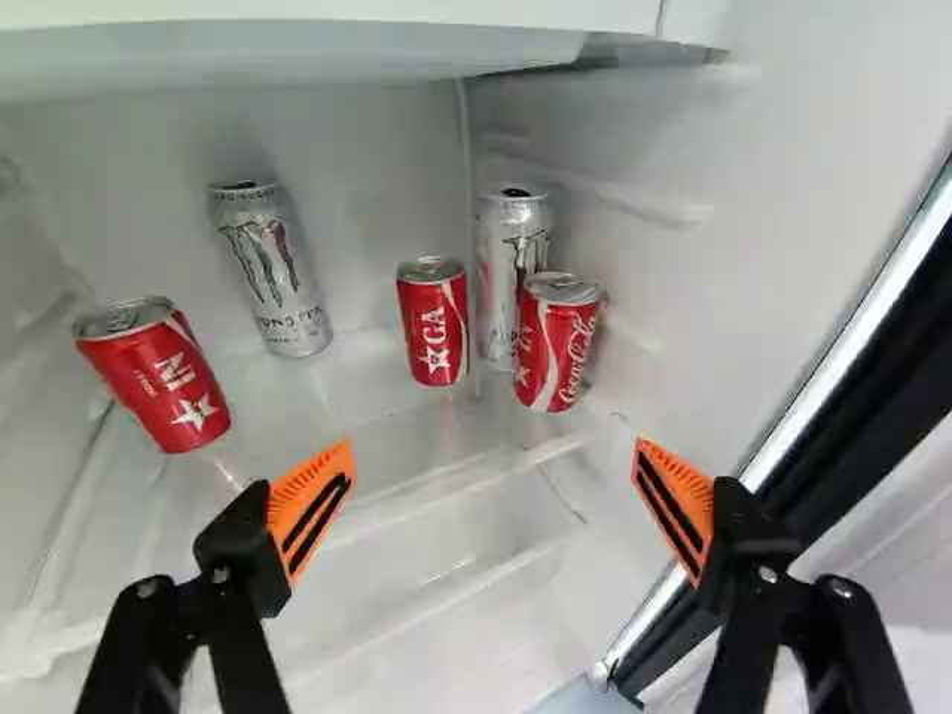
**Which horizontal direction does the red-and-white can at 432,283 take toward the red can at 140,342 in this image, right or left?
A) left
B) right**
A)

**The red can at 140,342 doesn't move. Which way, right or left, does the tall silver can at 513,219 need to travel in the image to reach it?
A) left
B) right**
A)

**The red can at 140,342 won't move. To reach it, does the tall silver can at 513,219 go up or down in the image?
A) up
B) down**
B)

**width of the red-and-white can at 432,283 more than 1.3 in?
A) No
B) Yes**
B)

